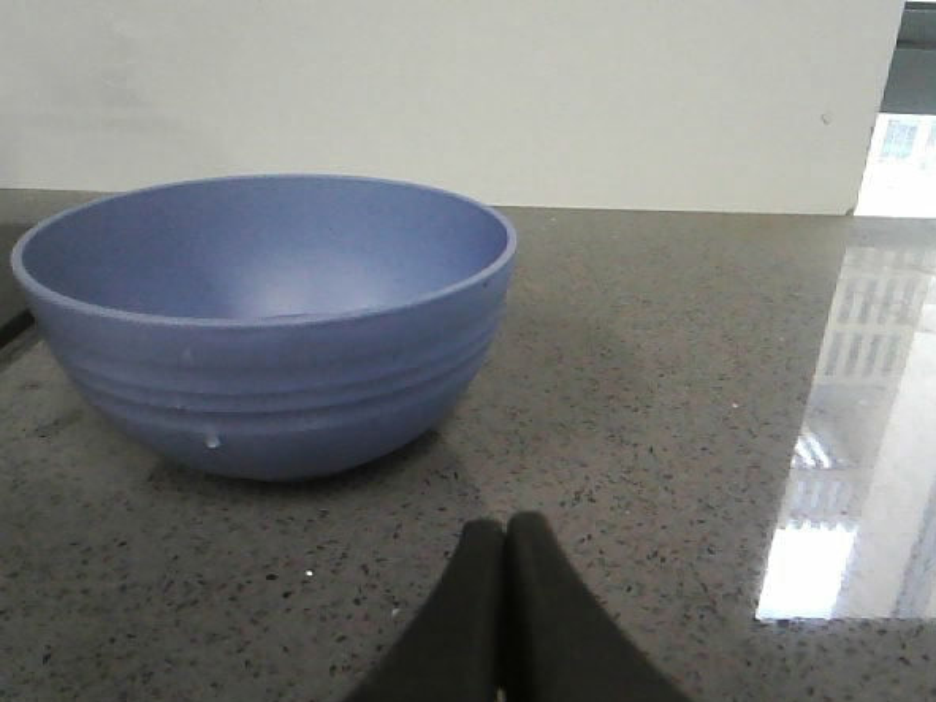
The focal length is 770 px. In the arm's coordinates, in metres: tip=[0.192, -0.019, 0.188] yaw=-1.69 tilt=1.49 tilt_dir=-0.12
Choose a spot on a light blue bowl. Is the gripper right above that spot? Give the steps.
Light blue bowl: at (273, 328)
Where the gripper would land: below the picture
Offset right in the picture ≈ -0.056 m
Offset up in the picture ≈ 0.079 m
Picture right, in the arm's axes = (cos(yaw), sin(yaw)) = (cos(-1.69), sin(-1.69)) = (-0.119, -0.993)
Picture up, in the arm's axes = (-sin(yaw), cos(yaw)) = (0.993, -0.119)
Move = offset right · picture right + offset up · picture up = -0.056 · (-0.119, -0.993) + 0.079 · (0.993, -0.119) = (0.085, 0.046) m
Target = tip + move = (0.192, -0.019) + (0.085, 0.046) = (0.277, 0.027) m
Distance to move = √(0.085² + 0.046²) = 0.097 m
Lined up (within 0.02 m)? 0.097 ≥ 0.02, so no
